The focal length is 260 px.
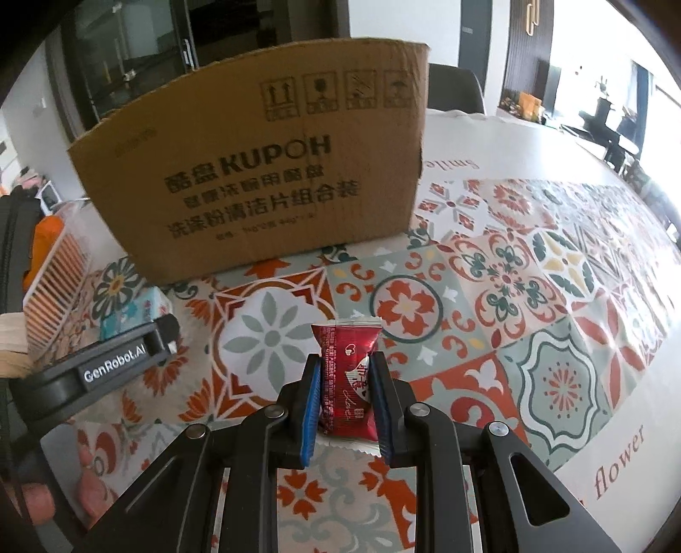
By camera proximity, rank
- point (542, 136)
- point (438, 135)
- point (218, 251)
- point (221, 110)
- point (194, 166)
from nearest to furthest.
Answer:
point (221, 110) < point (194, 166) < point (218, 251) < point (438, 135) < point (542, 136)

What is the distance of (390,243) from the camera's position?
0.211m

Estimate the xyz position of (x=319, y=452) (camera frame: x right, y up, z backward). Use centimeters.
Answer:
(-1.3, -8.8, -12.6)

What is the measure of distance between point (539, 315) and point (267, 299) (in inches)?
8.28

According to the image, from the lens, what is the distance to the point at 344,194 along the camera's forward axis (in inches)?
6.55

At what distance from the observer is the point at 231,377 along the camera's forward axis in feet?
0.501

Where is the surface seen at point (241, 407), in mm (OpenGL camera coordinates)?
(-63, -70, -141)

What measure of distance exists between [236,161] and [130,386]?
0.605ft

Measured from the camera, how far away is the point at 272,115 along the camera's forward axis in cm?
11.2

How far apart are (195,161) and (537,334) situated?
0.838 feet

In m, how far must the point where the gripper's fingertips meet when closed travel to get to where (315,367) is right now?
0.030

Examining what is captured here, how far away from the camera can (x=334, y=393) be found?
3.99 inches

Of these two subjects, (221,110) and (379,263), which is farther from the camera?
(379,263)

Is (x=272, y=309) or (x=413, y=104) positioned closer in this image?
(x=413, y=104)

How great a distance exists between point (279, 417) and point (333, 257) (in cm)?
14.9

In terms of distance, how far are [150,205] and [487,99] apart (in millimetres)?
3106

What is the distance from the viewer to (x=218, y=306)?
18.5cm

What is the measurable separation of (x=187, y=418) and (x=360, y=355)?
126 millimetres

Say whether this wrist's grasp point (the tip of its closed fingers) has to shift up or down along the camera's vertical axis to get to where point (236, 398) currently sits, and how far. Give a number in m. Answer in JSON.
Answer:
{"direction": "down", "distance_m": 0.029}

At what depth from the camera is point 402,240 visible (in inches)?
8.37

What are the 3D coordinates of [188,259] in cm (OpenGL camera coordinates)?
(-12.1, 2.6, -17.7)

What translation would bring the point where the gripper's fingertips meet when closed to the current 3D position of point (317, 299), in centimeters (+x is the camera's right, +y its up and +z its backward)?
(-2.0, 3.2, -5.5)

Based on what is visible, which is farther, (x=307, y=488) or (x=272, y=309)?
(x=272, y=309)

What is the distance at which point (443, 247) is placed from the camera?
0.677 ft

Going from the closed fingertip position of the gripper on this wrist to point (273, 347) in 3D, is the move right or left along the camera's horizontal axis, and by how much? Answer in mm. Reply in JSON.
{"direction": "left", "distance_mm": 47}

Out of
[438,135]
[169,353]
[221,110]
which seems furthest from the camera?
[438,135]

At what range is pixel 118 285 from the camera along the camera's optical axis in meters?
0.208
